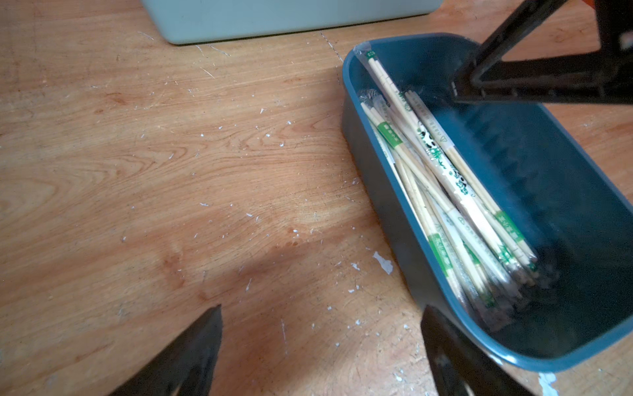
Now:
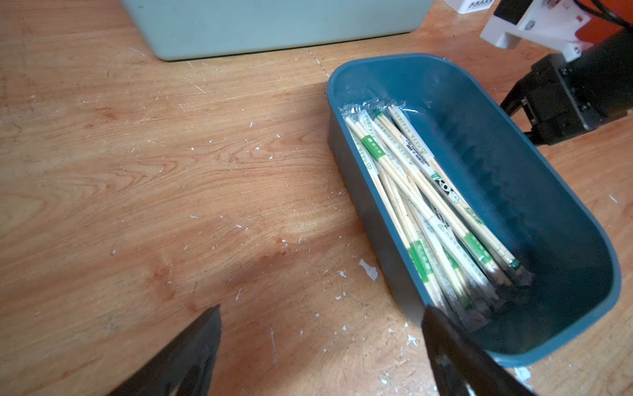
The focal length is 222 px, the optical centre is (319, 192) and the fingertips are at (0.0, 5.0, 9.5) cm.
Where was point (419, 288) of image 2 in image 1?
[441, 282]
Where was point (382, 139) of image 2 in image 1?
[398, 126]
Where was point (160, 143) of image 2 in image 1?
[169, 129]
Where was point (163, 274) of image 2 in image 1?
[172, 261]
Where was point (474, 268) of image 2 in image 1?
[496, 264]
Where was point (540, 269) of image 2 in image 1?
[569, 266]
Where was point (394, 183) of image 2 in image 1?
[411, 173]
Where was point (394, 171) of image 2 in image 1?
[411, 160]
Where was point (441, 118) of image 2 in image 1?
[463, 105]
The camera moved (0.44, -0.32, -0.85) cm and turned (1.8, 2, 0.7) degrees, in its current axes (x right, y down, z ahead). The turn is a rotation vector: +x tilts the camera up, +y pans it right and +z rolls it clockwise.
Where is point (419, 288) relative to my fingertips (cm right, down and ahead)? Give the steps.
In image 1: (441, 282)
Lens distortion: small
Without the rotation = (441, 282) rotated by (-1.8, -2, -0.7) degrees = (434, 287)
Disparity in x = 434 - 419 = 15 px
Pixels from centre = 434 - 319 = 115 px
Depth = (focal length * move right - pixels from centre * move ahead) / disparity = (222 * 0.44 - 115 * (-0.85)) / 15 = (97.68 - (-97.75)) / 15 = 195.43 / 15 = 13.0 cm
Right of the camera ≈ 5.9 cm
Down from the camera ≈ 5.3 cm
Offset = (right, down, depth) - fingertips = (5.9, 5.3, 13.0) - (0.0, 5.0, 9.5) = (5.9, 0.3, 3.5) cm
Between the fingers? no
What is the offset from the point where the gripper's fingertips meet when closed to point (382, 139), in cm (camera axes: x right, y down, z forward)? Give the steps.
In image 1: (398, 126)
Lens distortion: small
Without the rotation = (398, 126) rotated by (-1.8, -2, -0.7) degrees = (388, 133)
Disparity in x = 388 - 382 = 6 px, too small to triangulate
Estimated depth ≈ 24.7 cm
Right of the camera ≈ 7.0 cm
Down from the camera ≈ -5.5 cm
Offset = (right, down, depth) - fingertips = (7.0, -5.5, 24.7) - (0.0, 5.0, 9.5) = (7.0, -10.5, 15.2) cm
Between the fingers? no
